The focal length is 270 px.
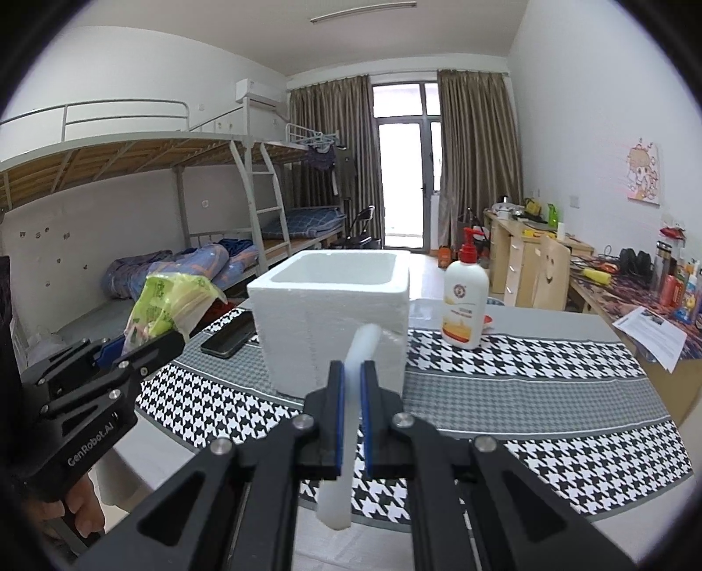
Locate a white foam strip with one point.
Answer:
(347, 421)

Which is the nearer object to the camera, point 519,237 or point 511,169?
point 519,237

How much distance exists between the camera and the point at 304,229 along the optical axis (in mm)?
3183

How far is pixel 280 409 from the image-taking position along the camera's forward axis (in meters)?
0.329

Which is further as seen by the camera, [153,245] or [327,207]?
[327,207]

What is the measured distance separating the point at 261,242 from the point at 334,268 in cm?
160.1

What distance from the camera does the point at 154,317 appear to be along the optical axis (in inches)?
5.53

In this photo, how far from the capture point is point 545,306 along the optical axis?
932 millimetres

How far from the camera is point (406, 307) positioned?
0.265m

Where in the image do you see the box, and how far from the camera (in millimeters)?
(334, 316), 266 millimeters

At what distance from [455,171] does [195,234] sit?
3.184m

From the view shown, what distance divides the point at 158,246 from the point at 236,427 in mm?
2511

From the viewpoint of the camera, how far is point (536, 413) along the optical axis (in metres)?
0.270

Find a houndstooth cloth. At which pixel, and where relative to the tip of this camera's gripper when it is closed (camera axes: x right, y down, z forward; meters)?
(548,374), offset (0.314, 0.083, 0.206)

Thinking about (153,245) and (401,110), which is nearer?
(153,245)

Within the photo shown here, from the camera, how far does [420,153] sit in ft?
10.945

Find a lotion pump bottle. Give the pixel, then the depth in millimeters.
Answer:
(466, 298), 394 millimeters

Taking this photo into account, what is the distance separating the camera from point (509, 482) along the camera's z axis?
0.051 m

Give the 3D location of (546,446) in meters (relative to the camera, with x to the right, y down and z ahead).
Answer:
(0.231, 0.174, 0.221)

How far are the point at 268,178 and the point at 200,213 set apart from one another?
1.352m

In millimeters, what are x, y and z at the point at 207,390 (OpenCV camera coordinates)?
(-224, 141, 358)
